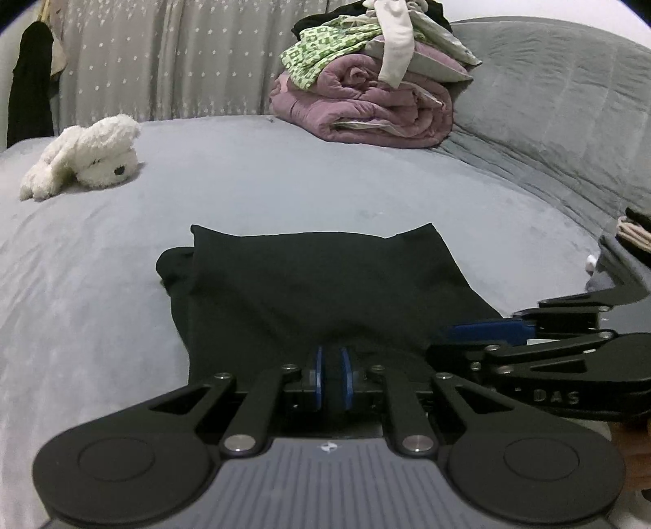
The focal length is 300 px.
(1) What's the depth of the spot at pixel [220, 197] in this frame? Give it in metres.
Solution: Around 0.380 metres
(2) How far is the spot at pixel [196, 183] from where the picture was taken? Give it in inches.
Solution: Around 16.5 inches
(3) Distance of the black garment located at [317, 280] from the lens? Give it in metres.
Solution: Around 0.203 metres
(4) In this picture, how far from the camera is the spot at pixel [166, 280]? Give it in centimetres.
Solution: Around 21.0 centimetres
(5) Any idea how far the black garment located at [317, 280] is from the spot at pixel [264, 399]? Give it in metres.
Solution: Around 0.127 metres
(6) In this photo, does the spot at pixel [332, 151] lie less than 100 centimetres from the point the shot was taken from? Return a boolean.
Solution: True
